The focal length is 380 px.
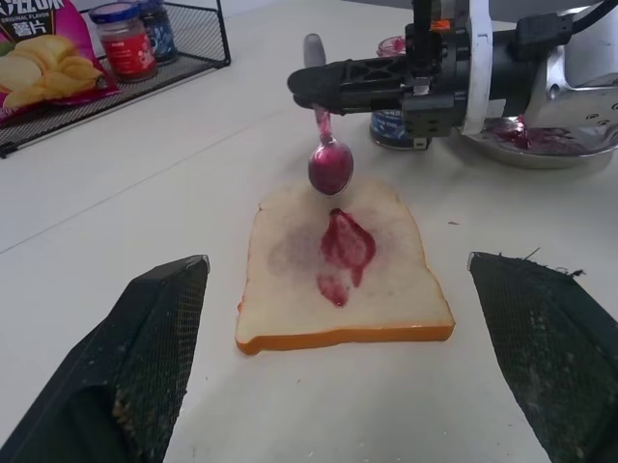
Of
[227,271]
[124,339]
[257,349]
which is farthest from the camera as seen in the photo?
[227,271]

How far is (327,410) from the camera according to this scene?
0.17 meters

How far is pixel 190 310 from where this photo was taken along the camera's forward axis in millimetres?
88

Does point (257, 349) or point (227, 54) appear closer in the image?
point (257, 349)

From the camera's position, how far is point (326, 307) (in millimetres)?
196

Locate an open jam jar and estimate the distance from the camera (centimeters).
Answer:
[391, 124], 32.0 centimeters

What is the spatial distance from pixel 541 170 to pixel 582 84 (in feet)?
0.39

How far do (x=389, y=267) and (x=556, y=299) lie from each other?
0.14 m

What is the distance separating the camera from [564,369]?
66mm

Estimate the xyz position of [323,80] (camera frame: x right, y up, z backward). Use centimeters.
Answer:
(0.9, 9.6, -23.8)

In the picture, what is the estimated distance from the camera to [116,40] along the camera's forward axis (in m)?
0.45

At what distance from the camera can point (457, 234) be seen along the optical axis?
0.25m

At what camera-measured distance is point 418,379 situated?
6.93 inches

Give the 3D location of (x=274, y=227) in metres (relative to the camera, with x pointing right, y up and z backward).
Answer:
(-0.022, 0.004, -0.245)

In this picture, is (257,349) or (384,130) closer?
(257,349)

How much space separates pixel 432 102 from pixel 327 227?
9.4 centimetres

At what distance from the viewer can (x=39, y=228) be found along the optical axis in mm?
277

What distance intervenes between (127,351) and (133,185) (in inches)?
11.14

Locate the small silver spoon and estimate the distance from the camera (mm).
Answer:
(328,167), 227 mm
